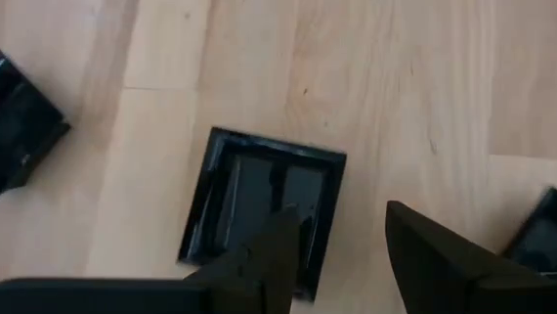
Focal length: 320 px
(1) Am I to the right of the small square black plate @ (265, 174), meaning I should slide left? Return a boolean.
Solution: true
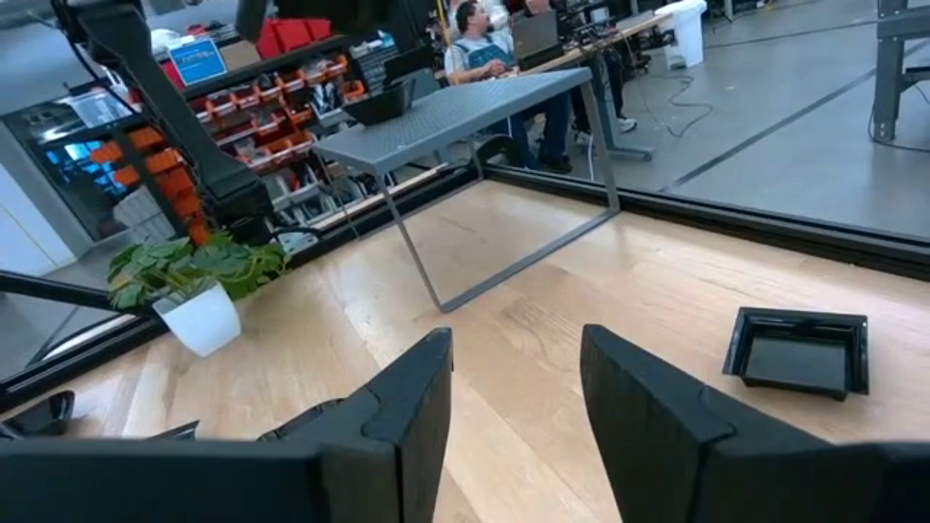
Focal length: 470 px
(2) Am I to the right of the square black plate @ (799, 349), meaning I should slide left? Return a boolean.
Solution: false
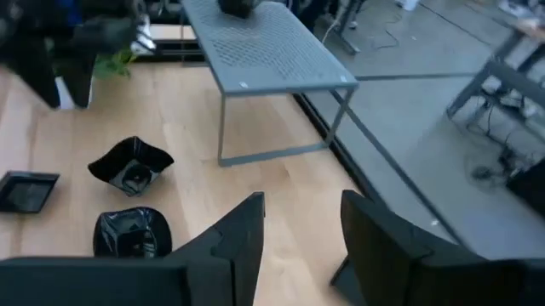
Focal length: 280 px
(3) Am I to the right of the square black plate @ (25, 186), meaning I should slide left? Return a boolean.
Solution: true
